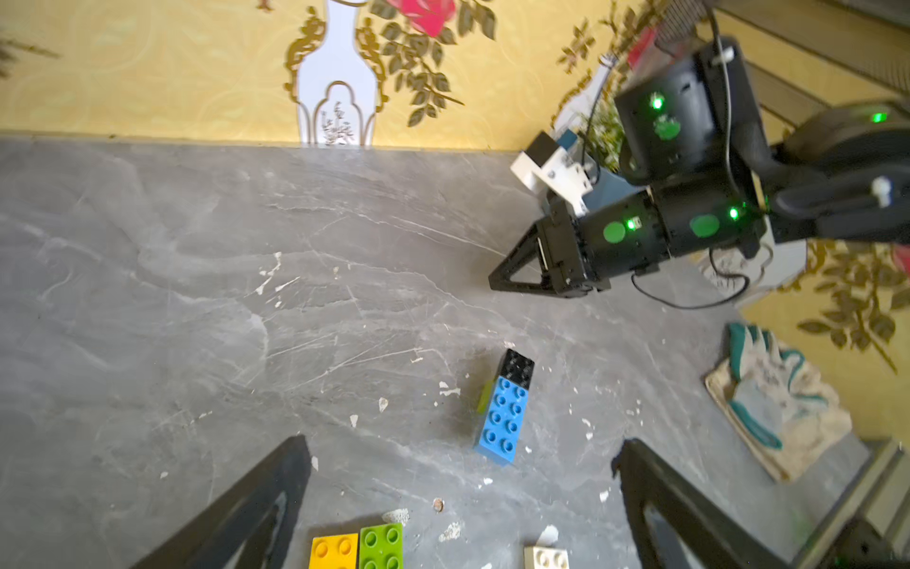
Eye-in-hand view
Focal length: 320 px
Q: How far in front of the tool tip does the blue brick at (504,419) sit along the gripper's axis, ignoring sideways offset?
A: 13.5 centimeters
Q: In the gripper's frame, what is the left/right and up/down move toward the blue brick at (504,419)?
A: right 4.2 centimeters and down 14.5 centimeters
